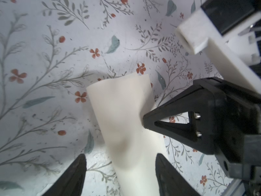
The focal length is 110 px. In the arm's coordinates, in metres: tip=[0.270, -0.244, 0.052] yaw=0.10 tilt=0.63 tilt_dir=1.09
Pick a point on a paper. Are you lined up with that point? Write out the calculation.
Paper: at (122, 118)
Spot straight below the gripper: (105, 142)
Error right in the picture: about 0.021 m
Error up in the picture: about 0.026 m
Picture right, in the arm's axes = (cos(yaw), sin(yaw)) = (cos(0.10), sin(0.10)) = (0.995, 0.100)
Picture up, in the arm's axes = (-sin(yaw), cos(yaw)) = (-0.100, 0.995)
Move = error right * picture right + error up * picture up = 0.021 * (0.995, 0.100) + 0.026 * (-0.100, 0.995) = (0.018, 0.028) m
New position = tip + move = (0.270, -0.244) + (0.018, 0.028) = (0.288, -0.216) m
Distance to move = sqrt(0.018^2 + 0.028^2) = 0.033 m
Lined up (within 0.02 m)? 0.033 >= 0.02, so no
